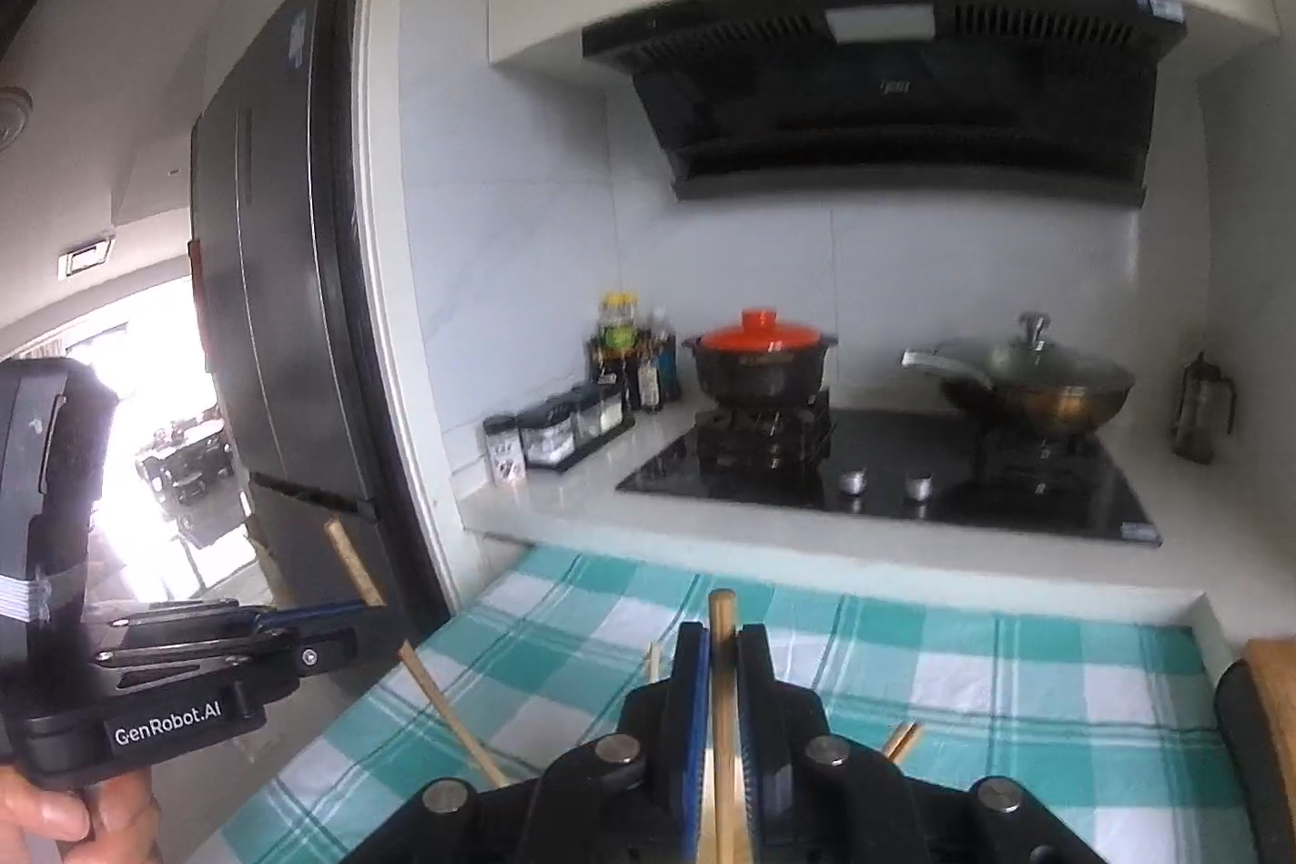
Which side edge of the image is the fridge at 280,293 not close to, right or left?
right
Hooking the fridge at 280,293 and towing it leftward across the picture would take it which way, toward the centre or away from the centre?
away from the centre
